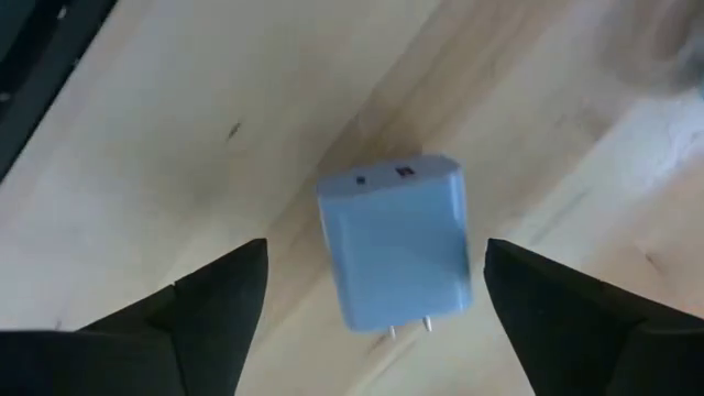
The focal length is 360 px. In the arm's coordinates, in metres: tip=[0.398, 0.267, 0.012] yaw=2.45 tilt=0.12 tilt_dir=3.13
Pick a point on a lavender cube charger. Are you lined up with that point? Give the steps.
Lavender cube charger: at (398, 242)
Spot straight below the gripper: (385, 259)
Gap right in the picture ≈ 0.002 m
Gap up in the picture ≈ 0.008 m
Picture right, in the arm's axes = (cos(yaw), sin(yaw)) = (cos(2.45), sin(2.45)) = (-0.770, 0.638)
Picture up, in the arm's axes = (-sin(yaw), cos(yaw)) = (-0.638, -0.770)
Move = gap right * picture right + gap up * picture up = 0.002 * (-0.770, 0.638) + 0.008 * (-0.638, -0.770) = (-0.007, -0.005) m
New position = tip + move = (0.398, 0.267) + (-0.007, -0.005) = (0.391, 0.262) m
Distance to move = sqrt((-0.007)^2 + (-0.005)^2) = 0.009 m
Lined up (within 0.02 m)? 0.009 < 0.02, so yes
